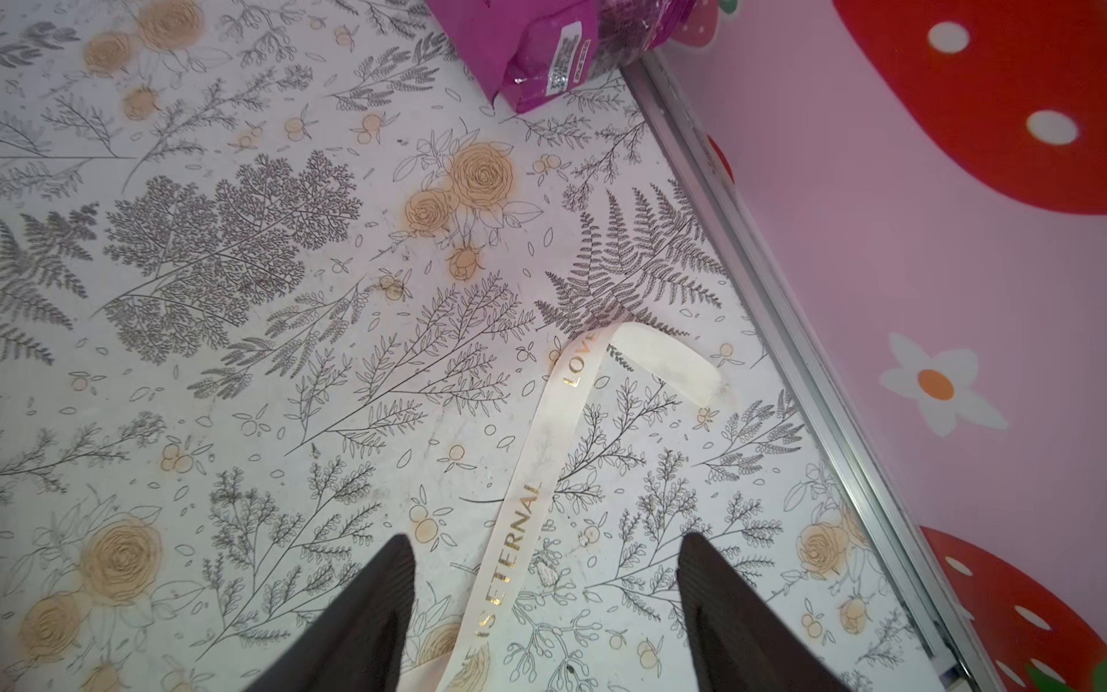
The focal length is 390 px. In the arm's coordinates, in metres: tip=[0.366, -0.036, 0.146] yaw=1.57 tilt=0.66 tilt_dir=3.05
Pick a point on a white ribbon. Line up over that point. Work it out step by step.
White ribbon: at (686, 371)
Spot straight below the gripper: (526, 477)
Error right in the image ≈ 0.100 m
Error up in the image ≈ 0.058 m
Image right, in the arm's axes = (cos(yaw), sin(yaw)) = (cos(1.57), sin(1.57)) = (0.001, 1.000)
Image up, in the arm's axes = (-sin(yaw), cos(yaw)) = (-1.000, 0.001)
Move = error right * image right + error up * image up = 0.100 * (0.001, 1.000) + 0.058 * (-1.000, 0.001) = (-0.058, 0.100) m
Goal = tip + move = (0.366, -0.036) + (-0.058, 0.100) = (0.308, 0.064) m
Length of the move = sqrt((-0.058)^2 + 0.100^2) = 0.116 m
Lined up before the move (within 0.02 m)? 0.116 >= 0.02, so no
